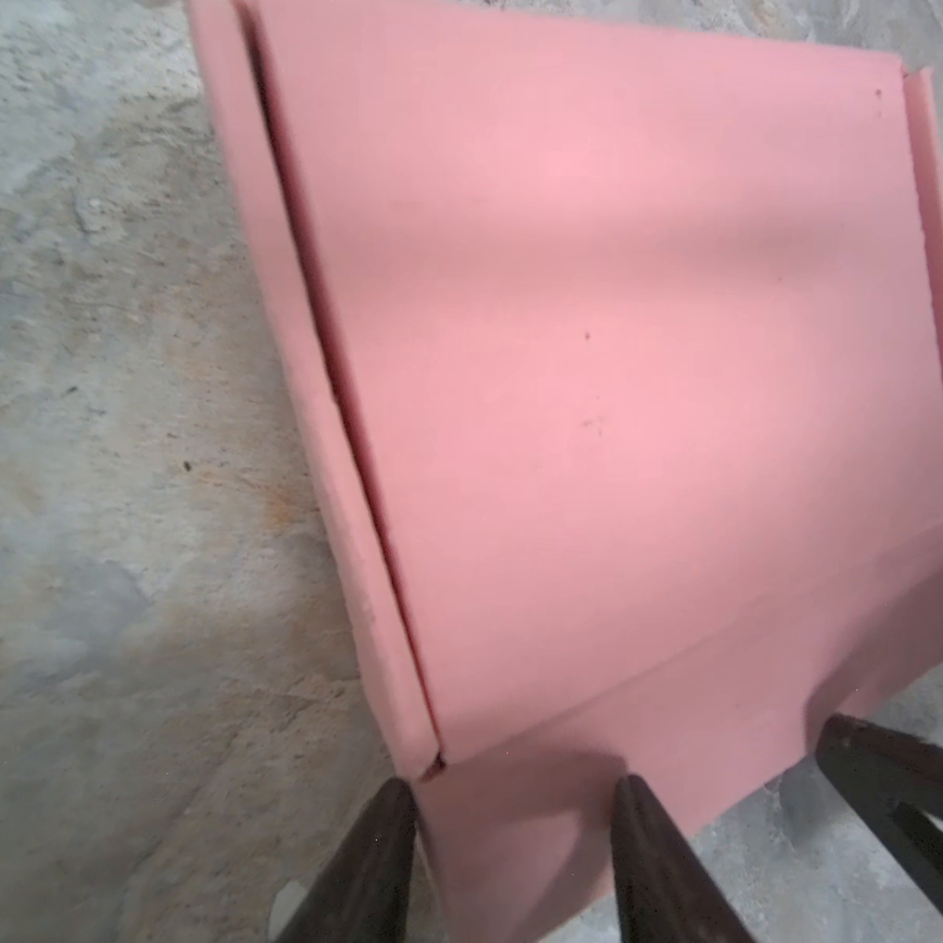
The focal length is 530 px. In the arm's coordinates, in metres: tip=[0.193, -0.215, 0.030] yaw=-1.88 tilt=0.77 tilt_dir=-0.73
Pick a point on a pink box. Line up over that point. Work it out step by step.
Pink box: at (603, 247)
Where the gripper would land: (506, 807)
Error right in the image ≈ 0.006 m
Error up in the image ≈ 0.087 m
Image right, in the arm's axes = (cos(yaw), sin(yaw)) = (cos(-1.88), sin(-1.88)) = (-0.304, -0.953)
Image up, in the arm's axes = (-sin(yaw), cos(yaw)) = (0.953, -0.304)
Move = error right × image right + error up × image up = 0.006 × (-0.304, -0.953) + 0.087 × (0.953, -0.304) = (0.081, -0.032) m
New position = tip + move = (0.193, -0.215) + (0.081, -0.032) = (0.274, -0.247) m
Length of the move = √(0.081² + (-0.032)²) = 0.087 m
Lined up before the move (within 0.02 m)? 0.087 ≥ 0.02, so no
